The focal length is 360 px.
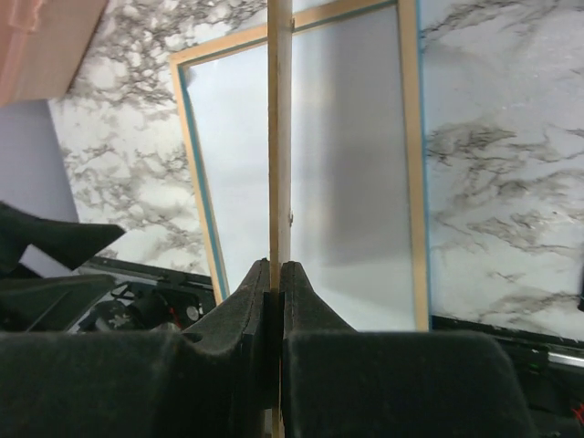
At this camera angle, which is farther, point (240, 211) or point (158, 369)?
point (240, 211)

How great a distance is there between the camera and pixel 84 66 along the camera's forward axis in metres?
0.624

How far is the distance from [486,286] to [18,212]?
49.7 cm

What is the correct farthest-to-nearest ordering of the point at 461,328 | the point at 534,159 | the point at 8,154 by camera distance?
the point at 8,154 > the point at 461,328 > the point at 534,159

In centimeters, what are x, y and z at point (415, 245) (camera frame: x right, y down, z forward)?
(13.8, 2.7, 40.8)

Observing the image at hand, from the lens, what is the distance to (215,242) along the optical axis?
57.6 cm

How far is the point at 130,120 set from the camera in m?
0.603

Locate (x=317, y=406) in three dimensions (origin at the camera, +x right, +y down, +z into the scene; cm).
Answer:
(0.2, 1.5, 2.9)

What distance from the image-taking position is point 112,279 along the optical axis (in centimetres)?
31.4

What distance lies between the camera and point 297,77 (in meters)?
0.429

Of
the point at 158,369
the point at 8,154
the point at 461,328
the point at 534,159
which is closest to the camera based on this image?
the point at 158,369

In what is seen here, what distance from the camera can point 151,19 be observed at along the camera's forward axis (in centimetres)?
52.0

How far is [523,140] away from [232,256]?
0.416m

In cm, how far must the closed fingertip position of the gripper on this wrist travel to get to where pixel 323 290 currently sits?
36.1

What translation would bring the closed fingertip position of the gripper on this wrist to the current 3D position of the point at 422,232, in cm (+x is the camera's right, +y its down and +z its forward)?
(15.0, -0.7, 25.1)

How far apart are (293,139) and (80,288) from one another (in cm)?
28.7

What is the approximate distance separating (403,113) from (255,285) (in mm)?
326

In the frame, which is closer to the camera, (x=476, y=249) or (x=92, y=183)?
(x=476, y=249)

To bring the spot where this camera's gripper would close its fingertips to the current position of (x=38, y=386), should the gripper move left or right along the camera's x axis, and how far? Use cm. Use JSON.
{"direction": "left", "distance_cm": 1.6}

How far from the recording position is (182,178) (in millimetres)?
577

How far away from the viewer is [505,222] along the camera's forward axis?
0.360m

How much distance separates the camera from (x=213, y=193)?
552 millimetres

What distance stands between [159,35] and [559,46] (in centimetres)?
49.3

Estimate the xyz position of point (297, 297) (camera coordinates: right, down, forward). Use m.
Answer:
(0.001, 0.021, 0.099)

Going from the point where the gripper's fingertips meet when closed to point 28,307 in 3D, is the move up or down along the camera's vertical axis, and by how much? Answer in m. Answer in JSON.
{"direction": "down", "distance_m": 0.052}

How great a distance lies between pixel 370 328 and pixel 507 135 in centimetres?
28.3

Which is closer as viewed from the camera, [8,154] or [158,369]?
[158,369]
